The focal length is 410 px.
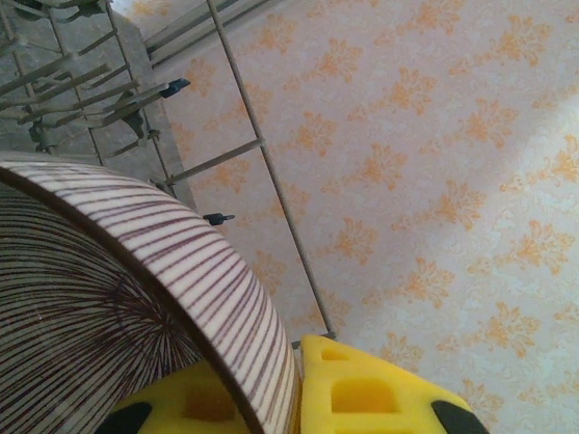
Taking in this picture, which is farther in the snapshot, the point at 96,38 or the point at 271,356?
the point at 96,38

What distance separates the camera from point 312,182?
507 mm

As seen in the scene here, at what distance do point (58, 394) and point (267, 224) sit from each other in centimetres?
41.1

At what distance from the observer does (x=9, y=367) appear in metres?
0.114

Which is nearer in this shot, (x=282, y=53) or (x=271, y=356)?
(x=271, y=356)

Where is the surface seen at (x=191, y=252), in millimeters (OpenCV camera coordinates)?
(-15, 5, 63)

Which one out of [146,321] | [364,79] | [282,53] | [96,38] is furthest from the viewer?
[282,53]

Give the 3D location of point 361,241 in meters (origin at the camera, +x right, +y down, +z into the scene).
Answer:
(0.086, 0.029, 0.488)

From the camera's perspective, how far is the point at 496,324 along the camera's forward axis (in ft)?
1.447

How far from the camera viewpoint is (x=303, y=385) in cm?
7.0

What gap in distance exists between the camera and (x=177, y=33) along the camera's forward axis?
535mm

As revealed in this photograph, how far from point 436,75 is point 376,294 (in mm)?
262

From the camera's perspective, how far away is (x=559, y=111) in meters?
0.418

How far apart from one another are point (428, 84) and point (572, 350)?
0.320 metres

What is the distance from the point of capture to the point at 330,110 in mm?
498

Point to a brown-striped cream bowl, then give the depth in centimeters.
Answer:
(56, 302), 11.8 centimeters

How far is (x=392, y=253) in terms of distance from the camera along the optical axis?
476 millimetres
